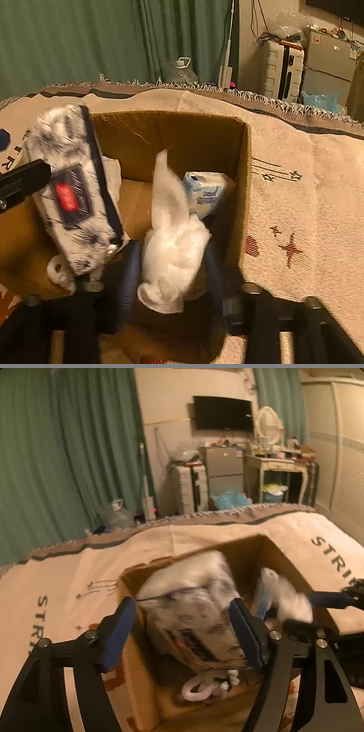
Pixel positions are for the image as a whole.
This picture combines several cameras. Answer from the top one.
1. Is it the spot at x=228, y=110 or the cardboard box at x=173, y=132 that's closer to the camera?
the cardboard box at x=173, y=132
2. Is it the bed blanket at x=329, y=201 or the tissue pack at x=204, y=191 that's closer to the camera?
the tissue pack
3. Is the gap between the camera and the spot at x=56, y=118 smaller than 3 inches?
nope
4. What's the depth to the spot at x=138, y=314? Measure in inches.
6.6 inches
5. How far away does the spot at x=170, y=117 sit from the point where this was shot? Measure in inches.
7.7 inches
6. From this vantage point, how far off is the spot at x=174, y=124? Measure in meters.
0.199 meters
